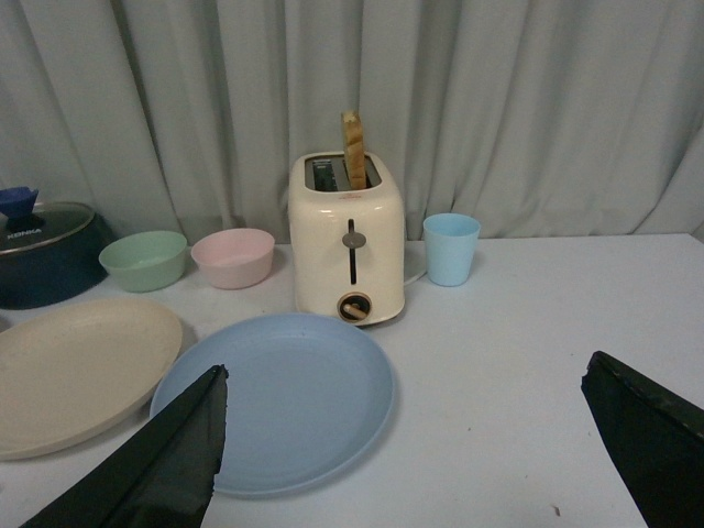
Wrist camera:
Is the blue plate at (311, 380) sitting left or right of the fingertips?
left

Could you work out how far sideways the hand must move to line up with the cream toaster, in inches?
left: 0.5 inches

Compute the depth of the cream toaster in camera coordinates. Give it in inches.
17.9 inches

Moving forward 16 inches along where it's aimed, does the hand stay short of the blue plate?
no

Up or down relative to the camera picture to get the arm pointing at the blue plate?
down

